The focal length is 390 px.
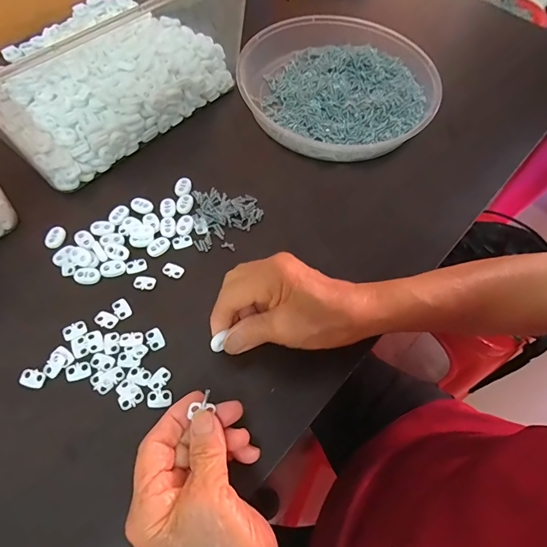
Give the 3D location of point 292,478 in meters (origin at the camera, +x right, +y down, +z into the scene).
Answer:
(0.044, 0.468, 0.882)

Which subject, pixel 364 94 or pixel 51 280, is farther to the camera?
pixel 364 94

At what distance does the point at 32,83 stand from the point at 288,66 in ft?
1.01

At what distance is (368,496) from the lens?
1.077ft

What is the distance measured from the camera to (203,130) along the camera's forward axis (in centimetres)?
45.1

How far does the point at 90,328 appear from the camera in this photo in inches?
12.90

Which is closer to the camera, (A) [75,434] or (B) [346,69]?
(A) [75,434]

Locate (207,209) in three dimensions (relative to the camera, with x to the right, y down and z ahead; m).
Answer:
(-0.066, -0.064, 0.391)

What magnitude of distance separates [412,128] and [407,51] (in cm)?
12.2

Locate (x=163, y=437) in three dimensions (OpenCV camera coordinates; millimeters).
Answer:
(-69, 103, 243)

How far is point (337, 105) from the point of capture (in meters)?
0.46

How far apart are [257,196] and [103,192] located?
15.8cm

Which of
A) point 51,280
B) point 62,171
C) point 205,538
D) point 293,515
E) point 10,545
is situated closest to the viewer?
point 205,538

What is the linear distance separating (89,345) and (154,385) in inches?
2.61

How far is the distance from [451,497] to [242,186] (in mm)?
326

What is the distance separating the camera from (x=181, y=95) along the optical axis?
1.390 ft

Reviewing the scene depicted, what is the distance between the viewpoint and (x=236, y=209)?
0.39 m

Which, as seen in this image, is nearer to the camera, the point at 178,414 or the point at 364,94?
the point at 178,414

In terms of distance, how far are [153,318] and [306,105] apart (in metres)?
0.31

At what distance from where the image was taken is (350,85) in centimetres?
47.8

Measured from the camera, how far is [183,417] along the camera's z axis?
25.5 centimetres

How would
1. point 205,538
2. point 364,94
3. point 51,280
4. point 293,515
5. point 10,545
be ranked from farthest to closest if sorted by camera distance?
point 293,515, point 364,94, point 51,280, point 10,545, point 205,538

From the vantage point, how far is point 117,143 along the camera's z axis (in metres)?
0.40
